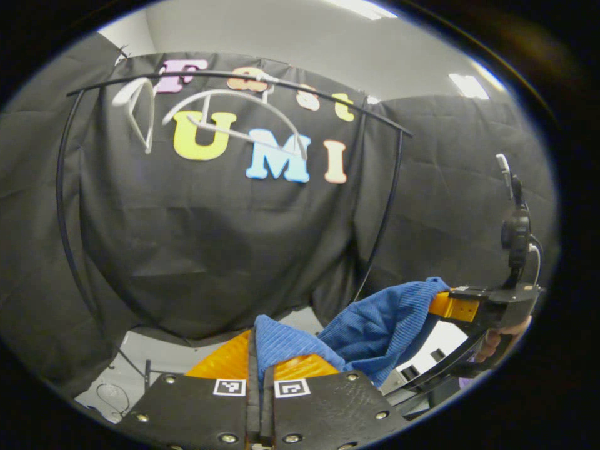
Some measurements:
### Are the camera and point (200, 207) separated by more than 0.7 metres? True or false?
true

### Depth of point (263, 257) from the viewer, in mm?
It's roughly 1107 millimetres from the lens.

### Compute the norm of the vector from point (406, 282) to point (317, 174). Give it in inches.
Roughly 37.6 inches in a straight line.

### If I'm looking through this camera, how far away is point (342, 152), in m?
About 1.219 metres from the camera.

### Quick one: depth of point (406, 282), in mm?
1103 millimetres from the camera.

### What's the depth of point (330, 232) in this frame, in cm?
Depth: 133.8 centimetres.

